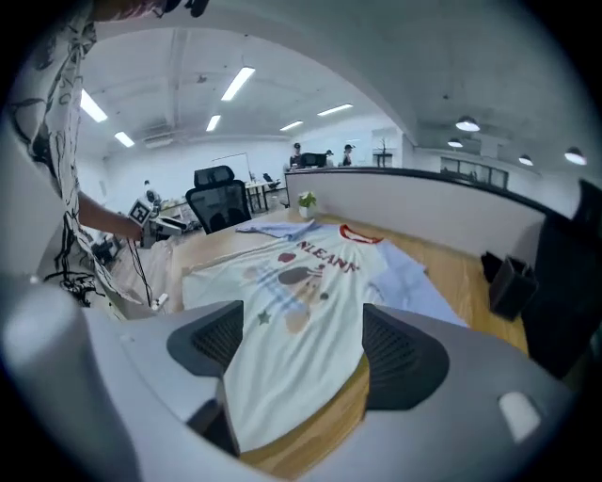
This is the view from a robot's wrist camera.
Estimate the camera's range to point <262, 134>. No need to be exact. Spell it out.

five hundred fifty-five centimetres

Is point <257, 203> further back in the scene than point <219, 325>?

yes

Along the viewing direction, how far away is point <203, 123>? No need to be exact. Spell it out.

three hundred eighty-one centimetres

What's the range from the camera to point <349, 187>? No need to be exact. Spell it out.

sixty-eight centimetres

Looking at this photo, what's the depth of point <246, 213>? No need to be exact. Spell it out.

one hundred thirty-one centimetres

